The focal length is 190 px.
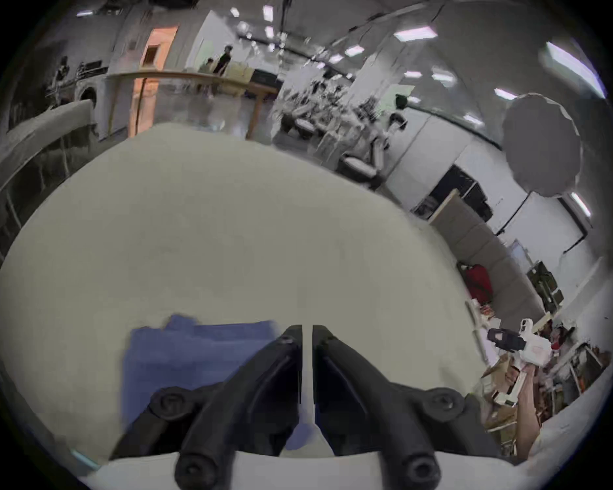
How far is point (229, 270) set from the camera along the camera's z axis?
0.313 metres

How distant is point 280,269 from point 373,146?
102.38 inches

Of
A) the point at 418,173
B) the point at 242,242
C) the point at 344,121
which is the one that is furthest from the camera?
the point at 344,121

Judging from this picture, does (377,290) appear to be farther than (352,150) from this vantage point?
No

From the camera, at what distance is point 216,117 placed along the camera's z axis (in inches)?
111.49

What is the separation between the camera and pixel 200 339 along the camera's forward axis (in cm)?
20.7

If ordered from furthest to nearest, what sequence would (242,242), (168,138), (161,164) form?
(168,138) > (161,164) > (242,242)

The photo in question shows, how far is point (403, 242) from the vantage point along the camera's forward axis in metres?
0.760

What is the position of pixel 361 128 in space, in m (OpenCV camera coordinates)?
(1.084, -2.316, 3.144)

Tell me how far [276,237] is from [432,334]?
0.505 meters

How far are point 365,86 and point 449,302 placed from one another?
19.666ft

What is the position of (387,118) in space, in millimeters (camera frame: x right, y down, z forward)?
(1084, -1693, 1973)

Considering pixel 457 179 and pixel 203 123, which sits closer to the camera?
pixel 203 123

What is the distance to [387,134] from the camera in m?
2.012

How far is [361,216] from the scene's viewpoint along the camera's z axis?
2.408ft

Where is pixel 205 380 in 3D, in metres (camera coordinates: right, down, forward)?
(-0.127, 0.170, 0.170)

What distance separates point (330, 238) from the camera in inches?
20.41

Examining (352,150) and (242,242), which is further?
(352,150)

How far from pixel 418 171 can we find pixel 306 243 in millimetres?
3166

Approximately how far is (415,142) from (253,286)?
3.706m

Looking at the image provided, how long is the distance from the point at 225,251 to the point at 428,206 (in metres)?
4.450

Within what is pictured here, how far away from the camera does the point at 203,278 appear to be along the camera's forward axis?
0.909 ft

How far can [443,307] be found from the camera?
53.7cm
